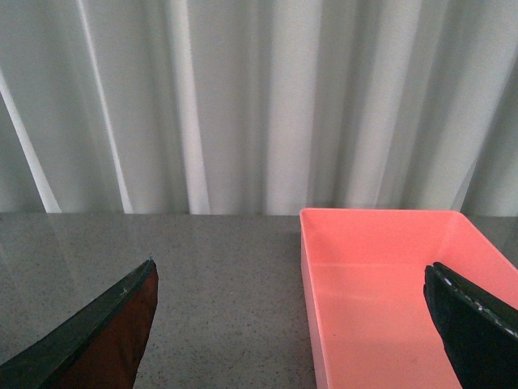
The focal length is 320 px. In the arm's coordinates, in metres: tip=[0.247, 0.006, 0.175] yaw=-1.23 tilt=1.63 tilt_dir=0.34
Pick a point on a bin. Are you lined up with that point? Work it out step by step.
Bin: at (380, 301)
Where the gripper would land if lowered straight down: below the image
Offset right in the image ≈ 0.163 m
Offset up in the image ≈ 0.272 m
Image right, in the arm's axes = (cos(yaw), sin(yaw)) = (cos(-1.23), sin(-1.23)) = (0.334, -0.942)
Image up, in the arm's axes = (-sin(yaw), cos(yaw)) = (0.942, 0.334)
Move = offset right × image right + offset up × image up = 0.163 × (0.334, -0.942) + 0.272 × (0.942, 0.334) = (0.311, -0.063) m
Target = tip + move = (0.247, 0.006) + (0.311, -0.063) = (0.558, -0.057) m
Length of the move = √(0.311² + (-0.063)²) = 0.317 m
Lined up (within 0.02 m)? 0.317 ≥ 0.02, so no
